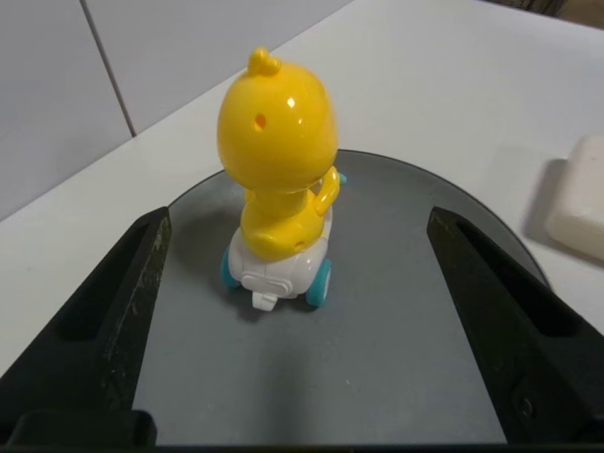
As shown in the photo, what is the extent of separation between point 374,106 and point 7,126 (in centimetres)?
28.1

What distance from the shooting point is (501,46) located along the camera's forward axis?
42.0 centimetres

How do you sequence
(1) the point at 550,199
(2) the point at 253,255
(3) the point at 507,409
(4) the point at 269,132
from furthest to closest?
1. (1) the point at 550,199
2. (2) the point at 253,255
3. (4) the point at 269,132
4. (3) the point at 507,409

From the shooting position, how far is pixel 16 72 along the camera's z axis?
0.233 m

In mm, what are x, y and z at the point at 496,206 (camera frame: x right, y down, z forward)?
(131, -14, 289)

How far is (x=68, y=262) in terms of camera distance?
0.255m

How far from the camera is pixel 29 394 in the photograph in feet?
0.197

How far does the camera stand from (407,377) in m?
0.206

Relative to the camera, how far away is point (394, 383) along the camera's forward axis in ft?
0.670

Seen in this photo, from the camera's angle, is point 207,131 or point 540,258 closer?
point 540,258

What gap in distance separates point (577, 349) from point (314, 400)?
143 millimetres

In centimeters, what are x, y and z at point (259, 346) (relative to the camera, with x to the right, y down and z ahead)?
(-2.3, 6.4, 21.3)

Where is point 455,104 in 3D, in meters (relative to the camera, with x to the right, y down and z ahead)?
(0.130, -0.105, 0.361)

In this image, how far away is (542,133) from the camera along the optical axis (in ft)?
1.104

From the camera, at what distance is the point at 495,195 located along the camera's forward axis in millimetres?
295

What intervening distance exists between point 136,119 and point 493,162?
28.2 cm

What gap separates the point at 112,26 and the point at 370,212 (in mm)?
219

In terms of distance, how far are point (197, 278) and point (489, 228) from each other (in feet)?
0.594

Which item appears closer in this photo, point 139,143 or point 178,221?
point 178,221

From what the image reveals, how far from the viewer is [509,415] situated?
8.7 centimetres

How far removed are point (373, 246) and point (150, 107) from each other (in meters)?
0.217

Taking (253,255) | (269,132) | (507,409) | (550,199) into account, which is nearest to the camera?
(507,409)

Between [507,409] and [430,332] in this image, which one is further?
[430,332]
